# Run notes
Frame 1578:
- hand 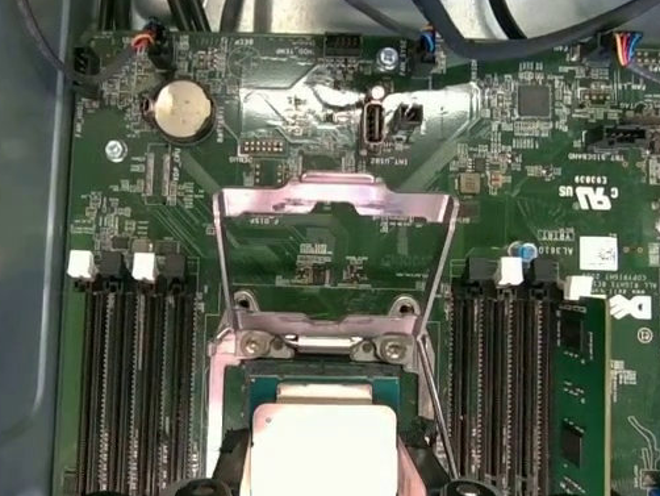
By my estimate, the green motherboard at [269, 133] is 18 centimetres from the camera.
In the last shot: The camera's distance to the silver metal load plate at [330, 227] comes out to 18 centimetres.
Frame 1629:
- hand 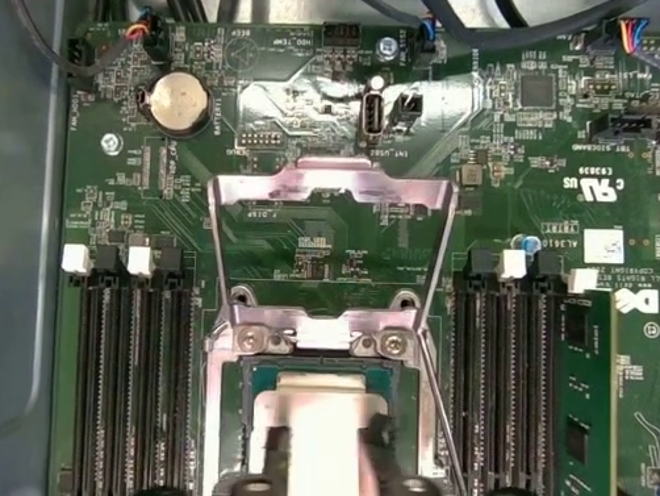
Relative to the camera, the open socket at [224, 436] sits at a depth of 17 centimetres.
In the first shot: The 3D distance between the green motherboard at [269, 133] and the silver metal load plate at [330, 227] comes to 4 centimetres.
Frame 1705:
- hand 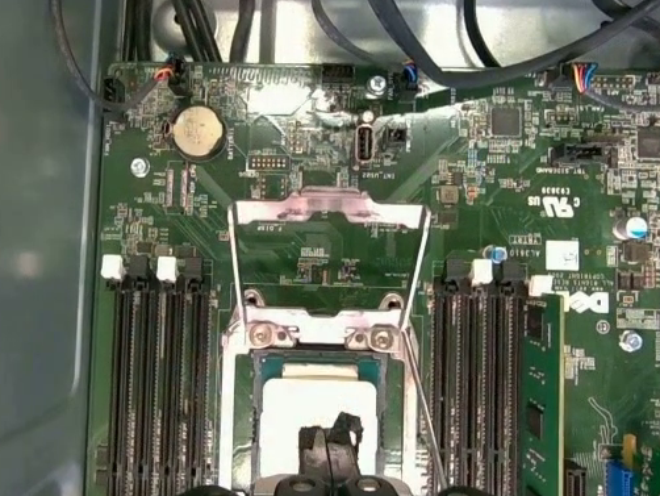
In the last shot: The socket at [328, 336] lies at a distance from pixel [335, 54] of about 12 centimetres.
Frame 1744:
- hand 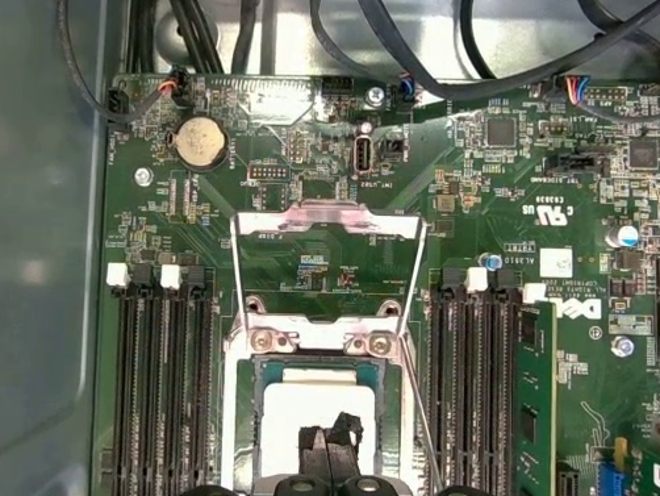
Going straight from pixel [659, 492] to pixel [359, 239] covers 13 centimetres.
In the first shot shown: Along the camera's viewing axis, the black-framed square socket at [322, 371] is 16 centimetres out.
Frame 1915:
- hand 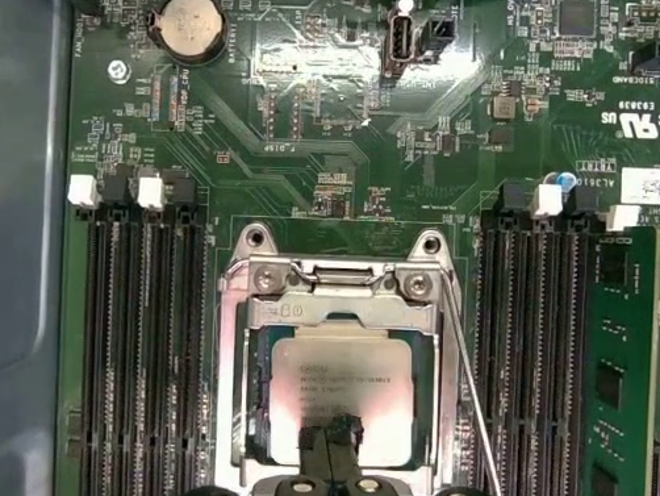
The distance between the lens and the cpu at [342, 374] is 16 centimetres.
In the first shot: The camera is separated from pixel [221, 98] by 18 centimetres.
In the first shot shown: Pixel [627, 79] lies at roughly 19 centimetres from the camera.
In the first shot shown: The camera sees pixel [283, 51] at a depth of 18 centimetres.
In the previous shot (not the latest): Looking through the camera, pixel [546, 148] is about 22 centimetres away.
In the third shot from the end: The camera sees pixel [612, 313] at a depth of 21 centimetres.
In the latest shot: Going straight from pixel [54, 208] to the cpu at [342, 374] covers 10 centimetres.
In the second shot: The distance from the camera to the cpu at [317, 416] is 16 centimetres.
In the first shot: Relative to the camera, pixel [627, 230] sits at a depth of 19 centimetres.
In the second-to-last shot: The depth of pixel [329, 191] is 21 centimetres.
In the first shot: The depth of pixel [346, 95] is 18 centimetres.
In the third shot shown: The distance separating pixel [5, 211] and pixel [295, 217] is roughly 10 centimetres.
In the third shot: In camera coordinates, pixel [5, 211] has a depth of 14 centimetres.
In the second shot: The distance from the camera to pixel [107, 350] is 17 centimetres.
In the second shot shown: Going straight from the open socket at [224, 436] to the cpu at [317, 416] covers 4 centimetres.
